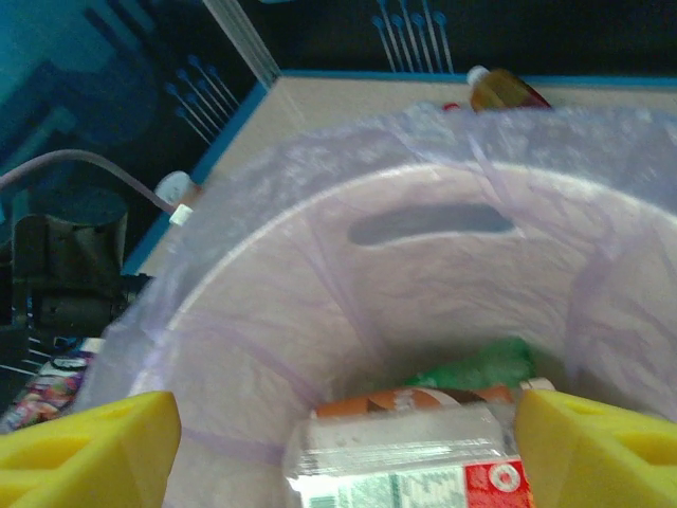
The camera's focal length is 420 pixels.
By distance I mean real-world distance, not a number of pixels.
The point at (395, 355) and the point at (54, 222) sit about 0.271 m from each other.
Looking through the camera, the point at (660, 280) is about 0.148 m away.
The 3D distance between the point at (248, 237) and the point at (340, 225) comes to 0.049 m.
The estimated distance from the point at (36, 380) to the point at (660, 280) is 0.812 m.
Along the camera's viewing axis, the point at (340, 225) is 0.226 m out.
